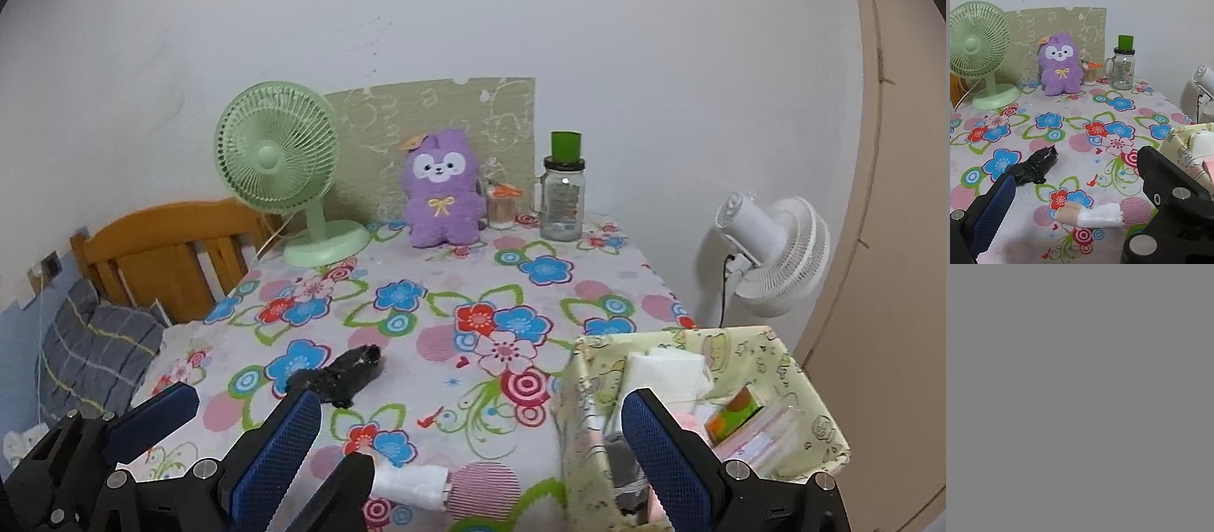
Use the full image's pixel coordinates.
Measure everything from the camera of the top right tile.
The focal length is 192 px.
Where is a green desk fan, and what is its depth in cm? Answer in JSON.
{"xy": [974, 51], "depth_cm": 39.8}
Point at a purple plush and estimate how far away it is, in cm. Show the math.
Location: (1058, 68)
Edge pixels: (1040, 67), (1079, 61)
Size in pixels = sqrt((1079 - 1040)**2 + (67 - 61)**2) = 39 px
Physical size ~ 13.0 cm
Depth = focal length * physical size / size in pixels = 192 * 13.0 / 39 = 64.0 cm
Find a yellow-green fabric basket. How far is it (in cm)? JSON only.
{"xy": [1177, 143], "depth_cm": 25.5}
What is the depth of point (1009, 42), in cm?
44.9
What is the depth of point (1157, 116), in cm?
50.7
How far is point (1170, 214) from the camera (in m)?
0.057
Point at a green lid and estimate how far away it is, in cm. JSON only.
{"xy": [1126, 43], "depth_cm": 57.9}
